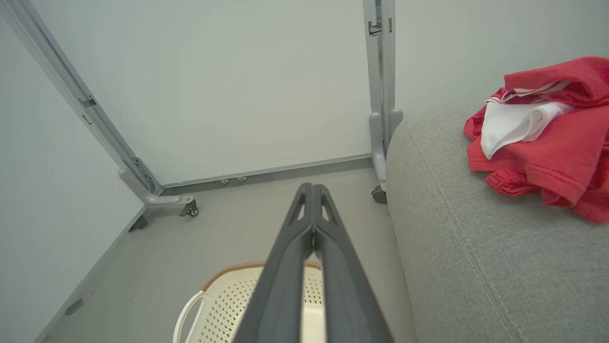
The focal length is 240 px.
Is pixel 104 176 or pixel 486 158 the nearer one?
pixel 486 158

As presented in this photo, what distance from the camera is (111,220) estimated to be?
2.601 ft

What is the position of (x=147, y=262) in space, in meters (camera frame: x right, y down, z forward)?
(-0.548, 0.322, 0.802)

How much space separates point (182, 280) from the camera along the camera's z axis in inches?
27.89

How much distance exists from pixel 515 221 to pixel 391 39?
23.19 inches

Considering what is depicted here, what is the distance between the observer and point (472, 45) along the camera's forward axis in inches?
25.15

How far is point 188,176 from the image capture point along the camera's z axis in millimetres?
1002

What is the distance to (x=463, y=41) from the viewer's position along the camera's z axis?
635mm

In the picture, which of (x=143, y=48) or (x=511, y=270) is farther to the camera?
(x=143, y=48)

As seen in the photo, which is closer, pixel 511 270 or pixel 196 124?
pixel 511 270

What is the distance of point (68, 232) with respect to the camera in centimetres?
66.3

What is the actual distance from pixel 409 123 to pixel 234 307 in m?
0.57

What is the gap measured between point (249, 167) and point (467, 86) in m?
0.81

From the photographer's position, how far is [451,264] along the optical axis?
266mm

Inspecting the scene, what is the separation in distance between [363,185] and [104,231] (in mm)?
904

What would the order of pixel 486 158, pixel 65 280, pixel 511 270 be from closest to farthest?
pixel 511 270 → pixel 486 158 → pixel 65 280

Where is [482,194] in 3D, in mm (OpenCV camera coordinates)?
(222, 30, 284)

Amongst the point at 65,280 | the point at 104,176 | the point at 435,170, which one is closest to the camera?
the point at 435,170

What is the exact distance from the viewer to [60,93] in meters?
0.68

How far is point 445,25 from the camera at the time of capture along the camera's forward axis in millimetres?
618

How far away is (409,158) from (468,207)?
0.526ft

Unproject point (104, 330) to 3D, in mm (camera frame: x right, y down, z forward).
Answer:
(-571, 458, 634)

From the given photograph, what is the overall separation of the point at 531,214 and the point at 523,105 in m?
0.14
